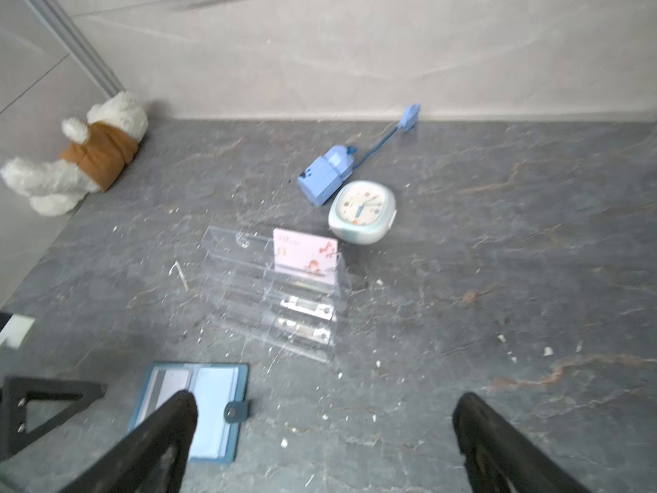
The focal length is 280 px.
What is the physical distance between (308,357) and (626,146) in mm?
566

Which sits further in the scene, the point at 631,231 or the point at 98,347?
the point at 98,347

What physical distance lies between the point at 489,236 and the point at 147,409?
528mm

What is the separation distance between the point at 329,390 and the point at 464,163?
0.402 metres

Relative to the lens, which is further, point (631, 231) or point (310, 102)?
point (310, 102)

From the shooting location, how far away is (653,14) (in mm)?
378

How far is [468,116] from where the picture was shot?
0.538 metres

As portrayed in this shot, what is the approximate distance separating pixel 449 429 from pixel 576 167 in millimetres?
413

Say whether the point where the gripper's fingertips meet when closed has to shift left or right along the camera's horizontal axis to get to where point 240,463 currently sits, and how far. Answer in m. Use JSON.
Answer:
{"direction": "left", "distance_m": 0.103}

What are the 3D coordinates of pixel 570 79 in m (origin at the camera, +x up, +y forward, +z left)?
(0.257, 0.457, -0.397)

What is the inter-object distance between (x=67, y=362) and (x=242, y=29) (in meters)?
0.634

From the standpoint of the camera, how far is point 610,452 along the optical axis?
271 mm

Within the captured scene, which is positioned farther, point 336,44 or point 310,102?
point 310,102

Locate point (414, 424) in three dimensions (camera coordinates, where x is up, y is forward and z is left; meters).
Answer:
(-0.189, 0.312, -0.097)

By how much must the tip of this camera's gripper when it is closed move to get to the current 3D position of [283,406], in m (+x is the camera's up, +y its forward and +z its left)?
(-0.138, 0.255, 0.056)

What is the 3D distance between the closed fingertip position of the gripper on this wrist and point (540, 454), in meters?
0.060

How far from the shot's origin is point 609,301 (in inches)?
13.11

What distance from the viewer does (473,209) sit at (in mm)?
429

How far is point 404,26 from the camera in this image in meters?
0.462

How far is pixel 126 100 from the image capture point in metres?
0.635

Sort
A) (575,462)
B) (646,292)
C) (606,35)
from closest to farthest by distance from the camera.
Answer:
(575,462), (646,292), (606,35)

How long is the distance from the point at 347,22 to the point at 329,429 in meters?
0.588

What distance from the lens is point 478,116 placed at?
53.2 cm

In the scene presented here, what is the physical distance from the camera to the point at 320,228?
47.0 cm

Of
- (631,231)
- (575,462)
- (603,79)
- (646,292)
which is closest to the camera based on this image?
(575,462)

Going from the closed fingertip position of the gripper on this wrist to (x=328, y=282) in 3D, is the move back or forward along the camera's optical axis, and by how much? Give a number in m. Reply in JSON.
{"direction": "forward", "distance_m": 0.246}

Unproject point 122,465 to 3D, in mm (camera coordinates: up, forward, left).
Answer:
(-47, 63, 47)
